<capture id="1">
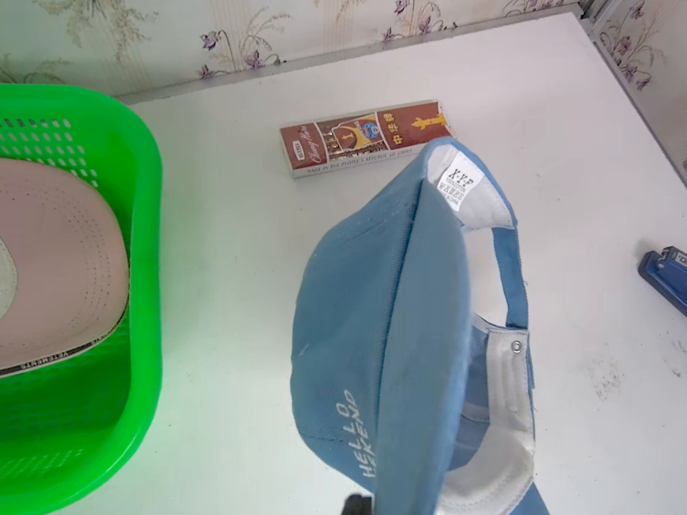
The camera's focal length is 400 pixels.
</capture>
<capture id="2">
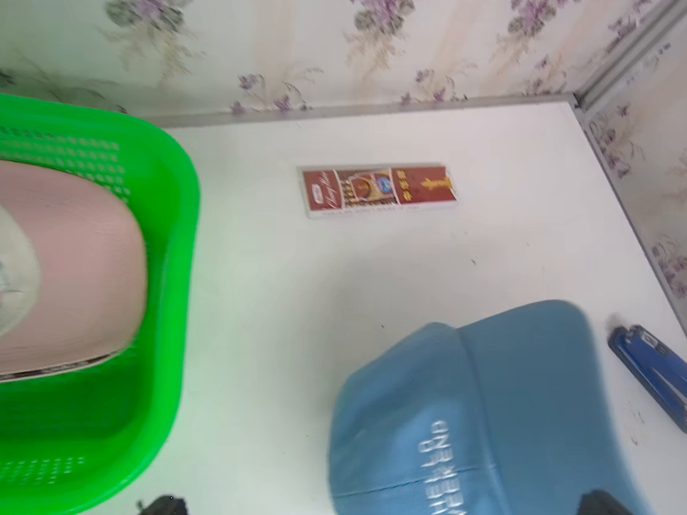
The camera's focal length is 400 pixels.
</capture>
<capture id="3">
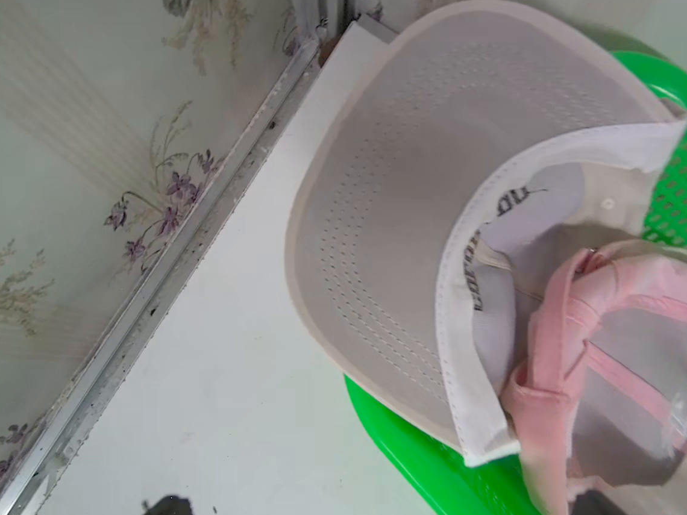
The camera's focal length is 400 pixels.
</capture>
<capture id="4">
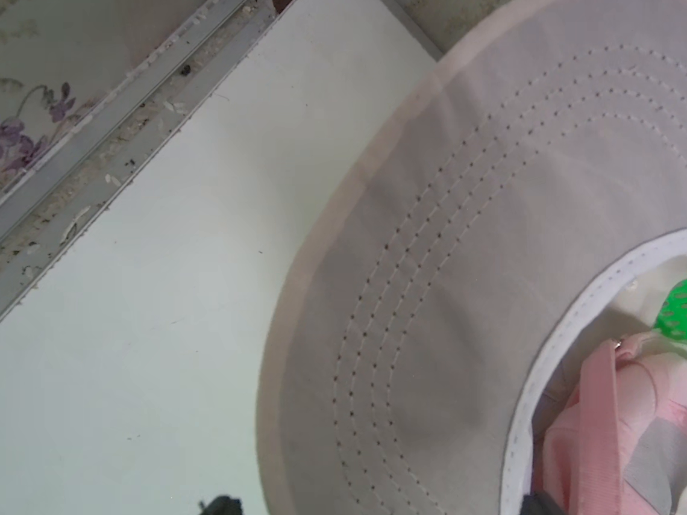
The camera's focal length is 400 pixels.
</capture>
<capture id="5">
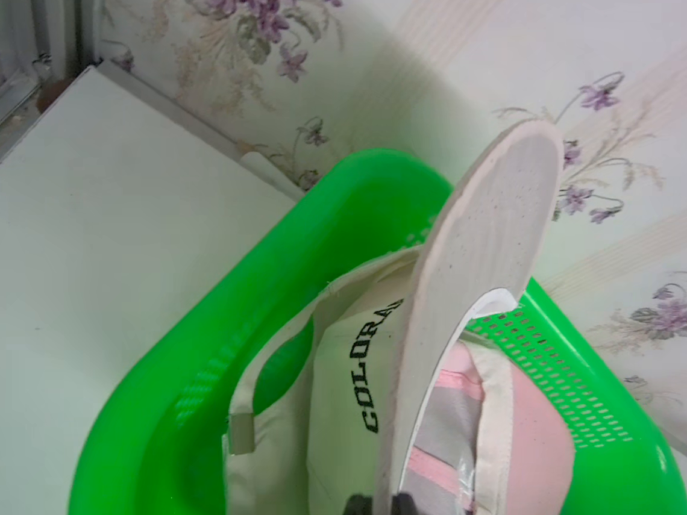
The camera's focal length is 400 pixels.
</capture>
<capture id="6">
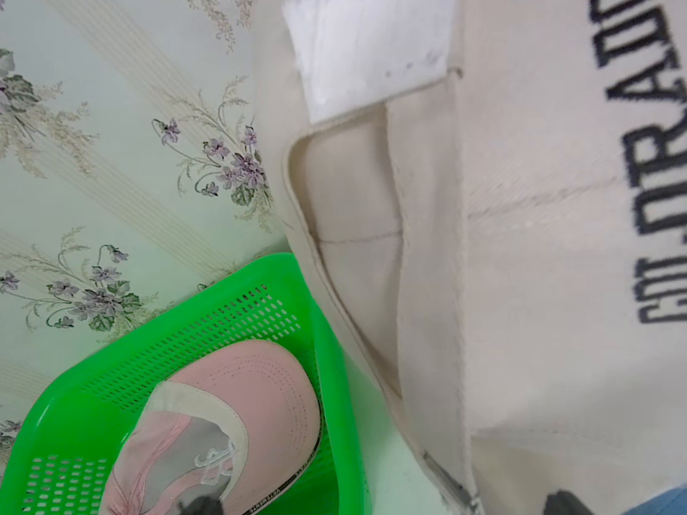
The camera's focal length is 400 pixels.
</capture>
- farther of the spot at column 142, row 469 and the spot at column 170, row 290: the spot at column 170, row 290
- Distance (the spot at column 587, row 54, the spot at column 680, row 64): 2.5cm
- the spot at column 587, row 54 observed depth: 11.0cm
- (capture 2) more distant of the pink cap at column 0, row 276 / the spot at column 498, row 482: the pink cap at column 0, row 276
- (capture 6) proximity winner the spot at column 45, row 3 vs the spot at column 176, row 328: the spot at column 45, row 3
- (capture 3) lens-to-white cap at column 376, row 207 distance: 19.6cm
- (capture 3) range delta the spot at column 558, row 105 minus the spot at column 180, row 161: -13.7cm
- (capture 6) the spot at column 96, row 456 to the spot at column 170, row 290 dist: 19.2cm
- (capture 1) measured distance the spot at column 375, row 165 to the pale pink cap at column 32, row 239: 31.1cm
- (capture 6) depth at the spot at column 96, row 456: 48.1cm
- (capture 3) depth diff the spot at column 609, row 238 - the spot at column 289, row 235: 7.4cm
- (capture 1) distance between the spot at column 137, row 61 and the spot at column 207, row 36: 7.3cm
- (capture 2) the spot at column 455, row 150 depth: 55.0cm
